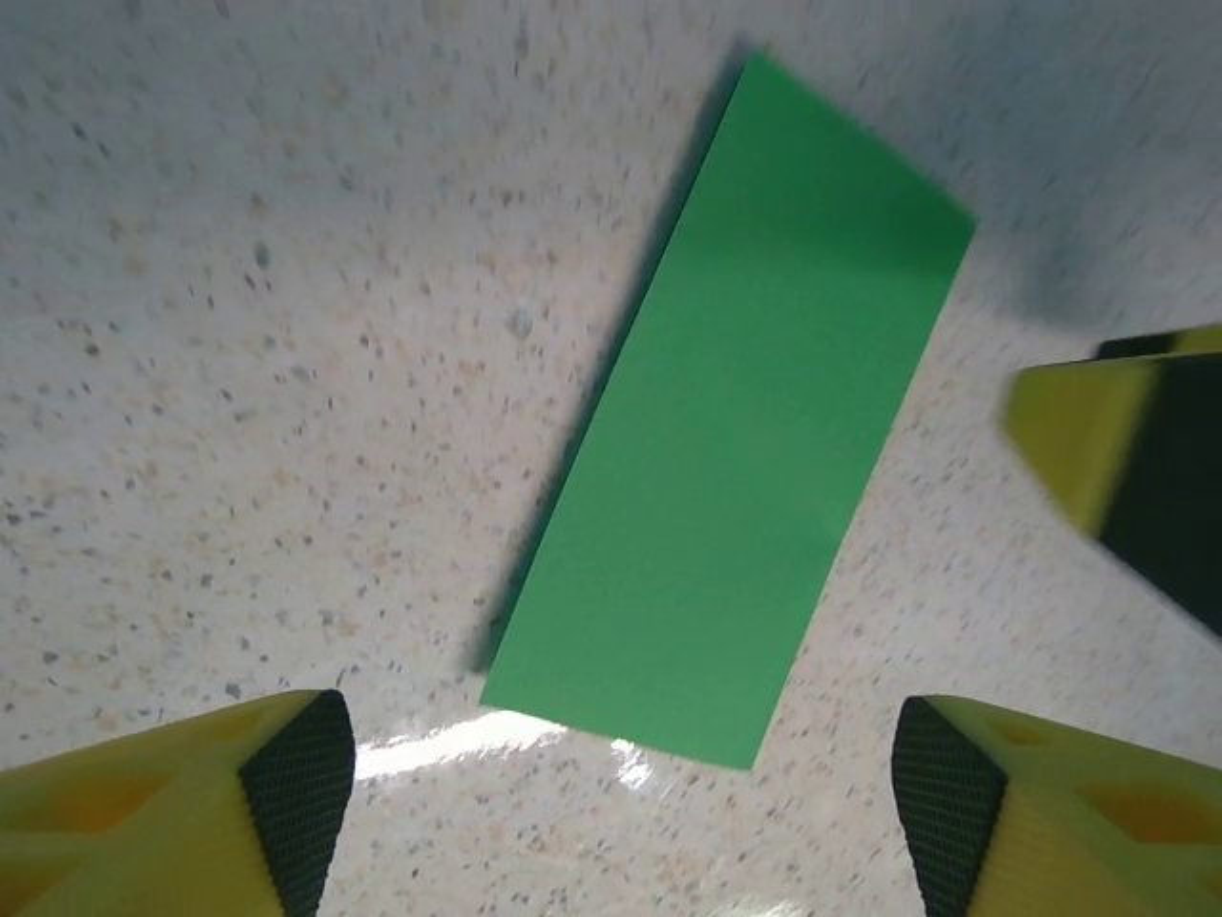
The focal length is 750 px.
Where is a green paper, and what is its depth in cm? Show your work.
Pixel: (787, 316)
Edges: (611, 736), (862, 131)
Size in pixels = sqrt((862 - 611)^2 + (736 - 131)^2) = 655 px
Actual size: about 20.7 cm
Distance = focal length * actual size / size in pixels = 750 * 20.7 / 655 = 23.7 cm
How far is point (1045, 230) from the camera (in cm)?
27.7
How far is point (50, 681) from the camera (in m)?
0.166
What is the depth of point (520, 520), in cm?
20.7
